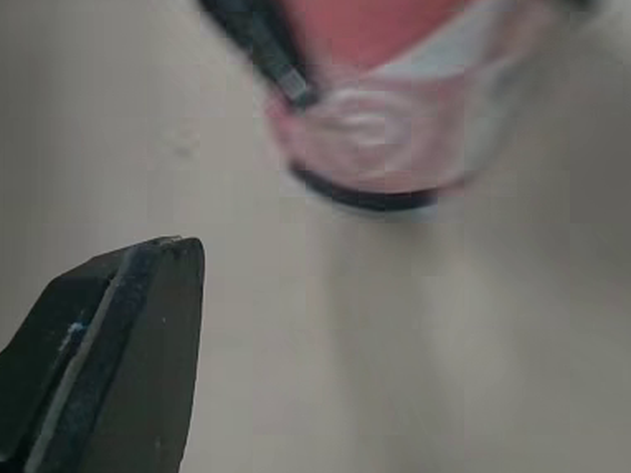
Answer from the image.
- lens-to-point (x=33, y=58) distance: 0.19 m
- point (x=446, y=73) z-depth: 0.12 m
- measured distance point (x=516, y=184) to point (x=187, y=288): 0.10 m
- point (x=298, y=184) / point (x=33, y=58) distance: 0.09 m
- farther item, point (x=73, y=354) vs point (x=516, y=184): point (x=516, y=184)
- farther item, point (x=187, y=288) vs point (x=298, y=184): point (x=298, y=184)
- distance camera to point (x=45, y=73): 0.19 m
